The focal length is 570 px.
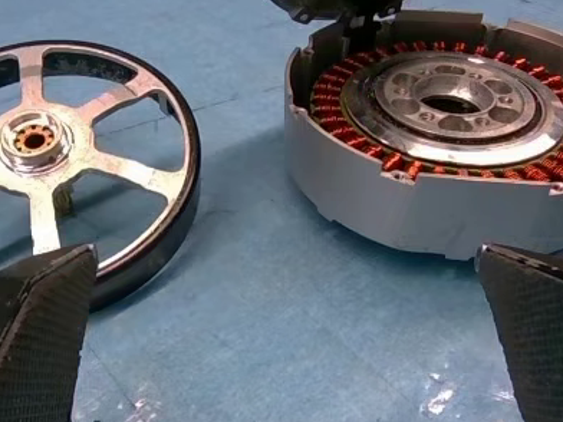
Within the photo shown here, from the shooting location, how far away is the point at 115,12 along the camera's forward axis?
0.275 m

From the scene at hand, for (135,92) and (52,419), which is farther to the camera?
(135,92)

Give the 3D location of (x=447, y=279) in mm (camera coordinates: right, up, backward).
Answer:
(43, -18, -150)

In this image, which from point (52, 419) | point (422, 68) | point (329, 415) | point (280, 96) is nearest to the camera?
point (52, 419)

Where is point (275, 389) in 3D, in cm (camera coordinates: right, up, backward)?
(-0.2, -3.9, -12.4)

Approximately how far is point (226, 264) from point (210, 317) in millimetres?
18

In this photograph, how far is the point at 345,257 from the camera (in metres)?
0.155

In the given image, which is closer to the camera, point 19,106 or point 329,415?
point 329,415

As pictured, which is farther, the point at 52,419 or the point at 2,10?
the point at 2,10

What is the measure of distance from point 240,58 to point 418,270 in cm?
13.1

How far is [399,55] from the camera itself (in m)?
0.184

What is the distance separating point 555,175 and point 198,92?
0.426ft

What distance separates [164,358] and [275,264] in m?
0.039

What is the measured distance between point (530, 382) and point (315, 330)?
0.055 metres

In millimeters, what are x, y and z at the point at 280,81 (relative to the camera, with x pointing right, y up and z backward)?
(-1, 52, -226)

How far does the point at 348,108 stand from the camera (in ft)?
0.531

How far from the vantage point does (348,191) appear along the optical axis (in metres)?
0.142

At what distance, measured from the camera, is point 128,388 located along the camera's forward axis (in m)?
0.123

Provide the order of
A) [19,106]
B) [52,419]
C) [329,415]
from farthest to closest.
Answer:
1. [19,106]
2. [329,415]
3. [52,419]

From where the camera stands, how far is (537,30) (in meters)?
0.186

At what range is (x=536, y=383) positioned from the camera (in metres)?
0.088

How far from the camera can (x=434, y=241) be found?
14.0 cm

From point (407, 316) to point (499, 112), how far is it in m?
0.063
